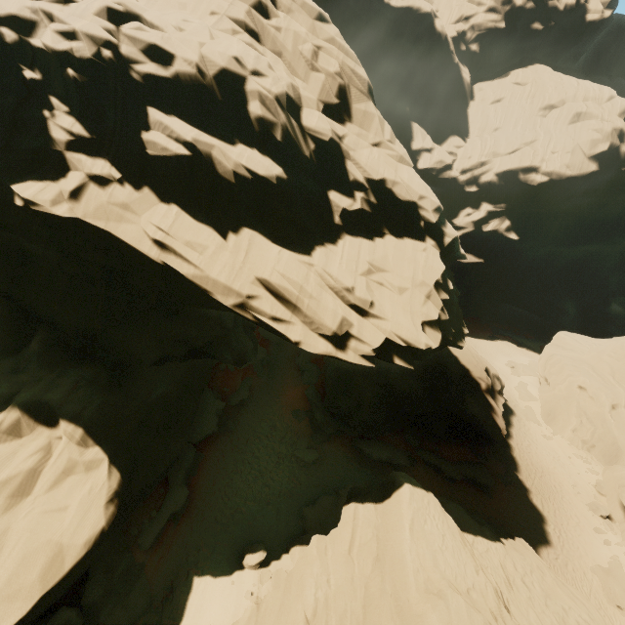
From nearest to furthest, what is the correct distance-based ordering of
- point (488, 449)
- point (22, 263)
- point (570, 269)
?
1. point (22, 263)
2. point (488, 449)
3. point (570, 269)

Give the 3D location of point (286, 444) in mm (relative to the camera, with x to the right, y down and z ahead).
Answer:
(-1993, 10189, 24062)

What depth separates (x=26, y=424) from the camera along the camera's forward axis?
40.2 feet

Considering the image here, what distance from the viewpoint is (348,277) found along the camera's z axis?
13.9 meters

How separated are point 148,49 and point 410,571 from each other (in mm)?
22270

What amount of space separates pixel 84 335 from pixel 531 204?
6188 centimetres

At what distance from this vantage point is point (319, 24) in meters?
16.7

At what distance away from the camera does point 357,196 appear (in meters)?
15.7

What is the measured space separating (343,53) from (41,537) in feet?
82.6

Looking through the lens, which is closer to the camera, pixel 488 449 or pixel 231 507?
pixel 231 507

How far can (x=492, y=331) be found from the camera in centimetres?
6094

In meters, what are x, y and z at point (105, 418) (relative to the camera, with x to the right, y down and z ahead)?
(-9.34, 4.79, 14.13)

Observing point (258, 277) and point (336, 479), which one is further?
point (336, 479)

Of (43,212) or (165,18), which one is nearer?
(43,212)

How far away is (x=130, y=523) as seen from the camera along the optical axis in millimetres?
15336

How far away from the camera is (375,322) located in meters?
13.7

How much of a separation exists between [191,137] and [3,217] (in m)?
8.29

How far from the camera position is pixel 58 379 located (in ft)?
45.1

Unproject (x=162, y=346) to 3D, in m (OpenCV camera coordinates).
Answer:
(-7.34, 1.65, 15.30)

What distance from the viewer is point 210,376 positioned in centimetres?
2312

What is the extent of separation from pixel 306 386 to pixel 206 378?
36.9ft

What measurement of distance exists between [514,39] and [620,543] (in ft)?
238

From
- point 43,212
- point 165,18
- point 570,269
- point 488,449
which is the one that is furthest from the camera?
point 570,269
